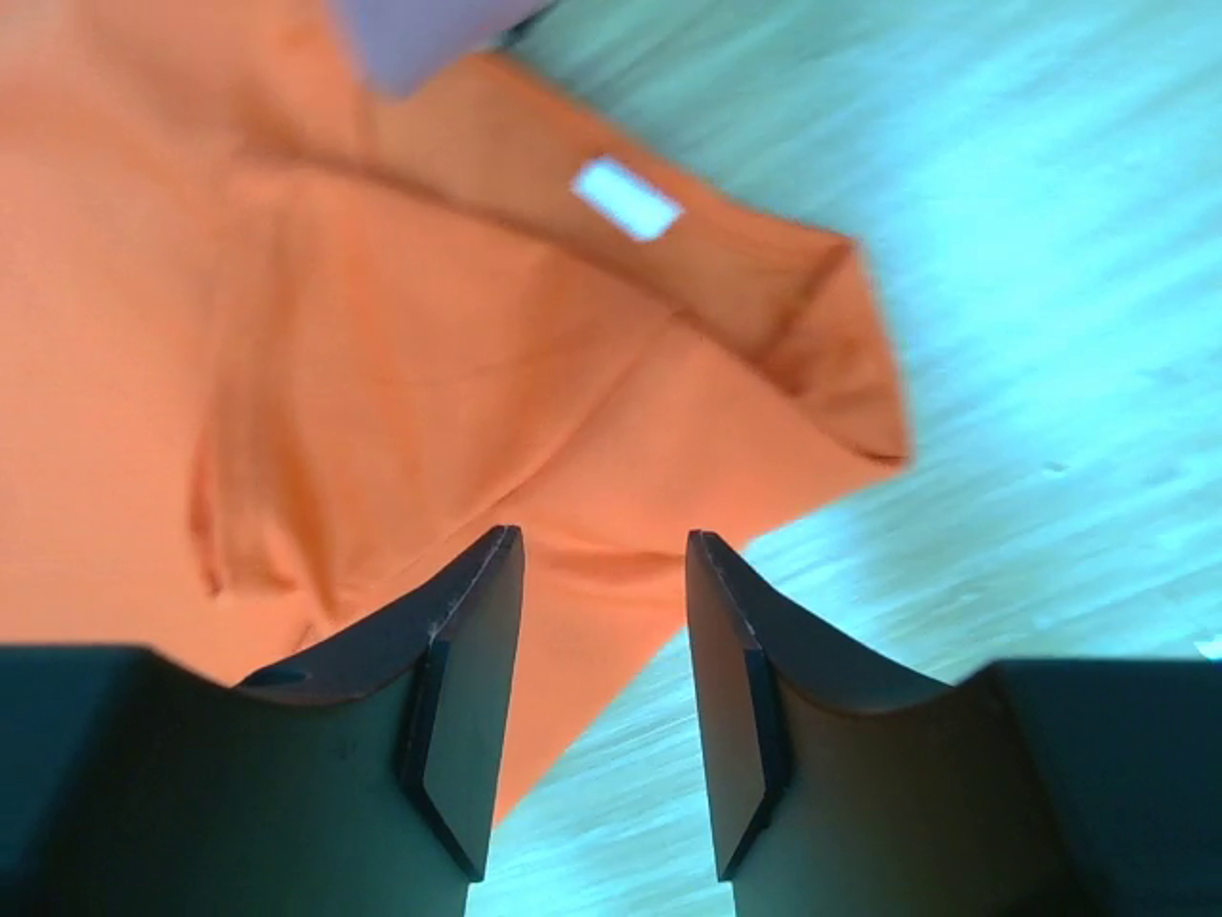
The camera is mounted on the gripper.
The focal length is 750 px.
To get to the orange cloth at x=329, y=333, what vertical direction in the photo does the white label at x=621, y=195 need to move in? down
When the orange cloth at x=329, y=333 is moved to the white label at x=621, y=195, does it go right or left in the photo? right
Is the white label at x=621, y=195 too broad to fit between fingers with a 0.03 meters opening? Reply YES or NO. NO
